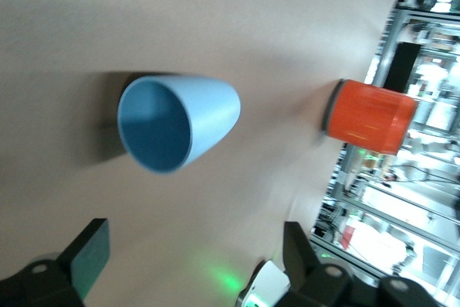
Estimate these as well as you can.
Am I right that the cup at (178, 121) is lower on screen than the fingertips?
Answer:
No.
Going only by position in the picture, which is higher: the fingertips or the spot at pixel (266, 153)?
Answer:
The spot at pixel (266, 153).
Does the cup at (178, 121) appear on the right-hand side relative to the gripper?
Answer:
No.
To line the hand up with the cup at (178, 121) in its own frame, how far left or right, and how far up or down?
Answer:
Left 2.6 cm / up 5.4 cm.
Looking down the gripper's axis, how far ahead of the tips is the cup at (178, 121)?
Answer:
13.2 cm.
